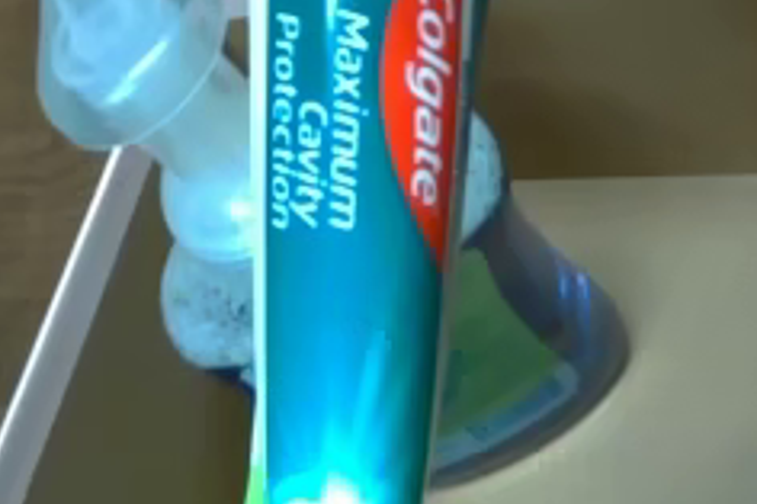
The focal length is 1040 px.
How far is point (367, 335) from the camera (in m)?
0.08
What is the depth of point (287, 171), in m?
0.08
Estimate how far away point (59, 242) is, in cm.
42.4
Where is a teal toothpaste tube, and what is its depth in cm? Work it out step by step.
Pixel: (360, 210)
Edge pixels: (262, 243), (452, 244)
Size in the image = √((452 − 262)² + (244 − 243)²) = 190 px
Physical size ≈ 1.5 cm
Distance from the camera = focal length × physical size ÷ size in the image = 1040 × 1.5 ÷ 190 = 8.2 cm
